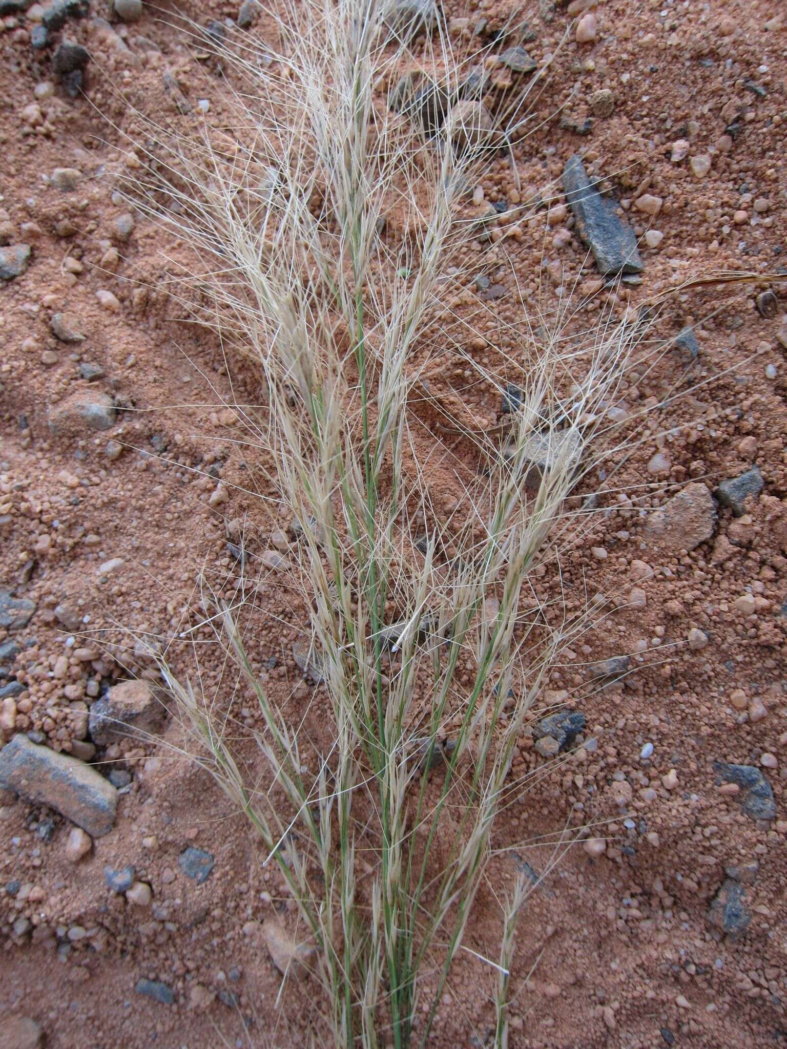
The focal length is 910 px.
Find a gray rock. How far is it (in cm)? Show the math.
Position in the image: (599, 223)
Endpoints: (565, 165), (628, 272)
Apparent size = √((628 - 565)² + (272 - 165)²) = 124 px
Actual size ≈ 3.1 cm
Distance = focal length × actual size / apparent size = 910 × 3.1 / 124 = 22.8 cm
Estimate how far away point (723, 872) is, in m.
0.20
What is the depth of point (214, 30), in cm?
25.7
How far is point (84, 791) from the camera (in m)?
0.20
